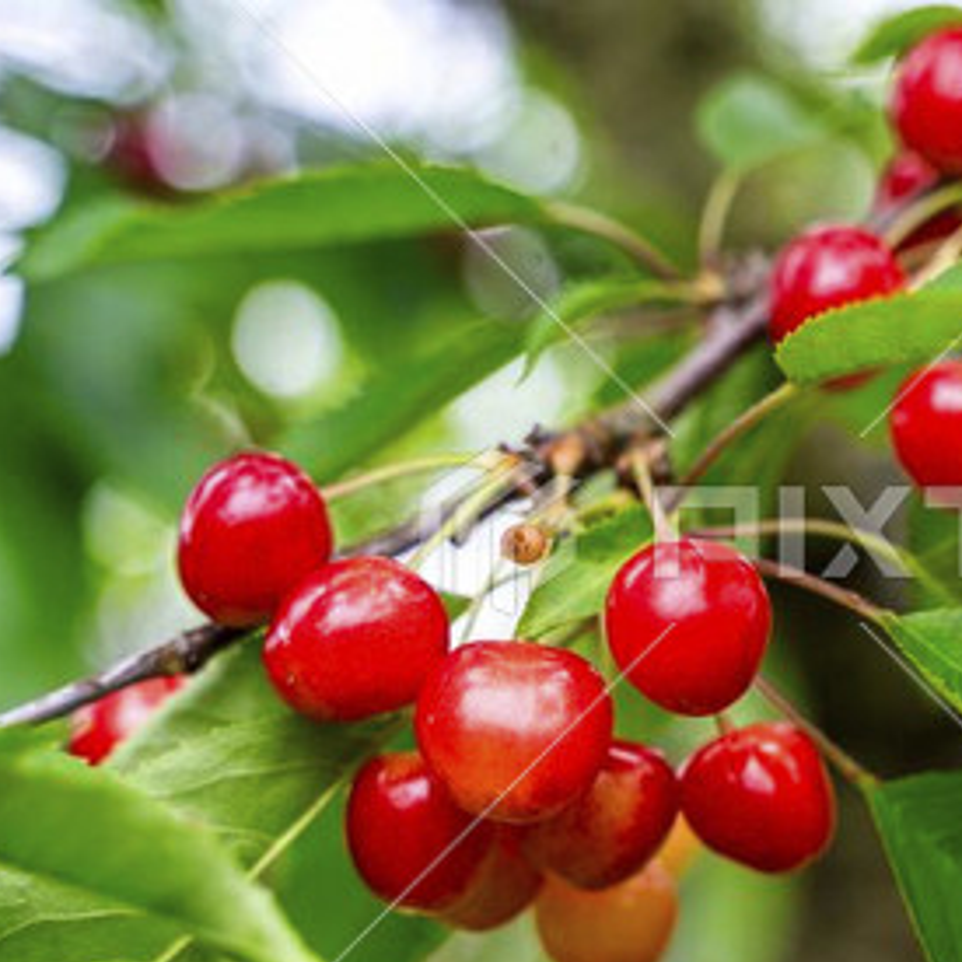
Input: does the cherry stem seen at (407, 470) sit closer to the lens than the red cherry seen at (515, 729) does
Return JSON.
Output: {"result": false}
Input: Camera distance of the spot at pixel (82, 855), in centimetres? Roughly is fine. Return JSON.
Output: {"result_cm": 22}
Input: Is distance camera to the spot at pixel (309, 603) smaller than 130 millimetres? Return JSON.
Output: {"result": false}
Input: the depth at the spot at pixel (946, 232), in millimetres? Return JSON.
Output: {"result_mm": 362}
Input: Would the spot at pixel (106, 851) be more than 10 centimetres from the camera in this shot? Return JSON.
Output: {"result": true}
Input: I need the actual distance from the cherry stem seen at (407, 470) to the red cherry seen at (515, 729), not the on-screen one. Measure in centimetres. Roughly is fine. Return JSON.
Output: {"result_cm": 6}
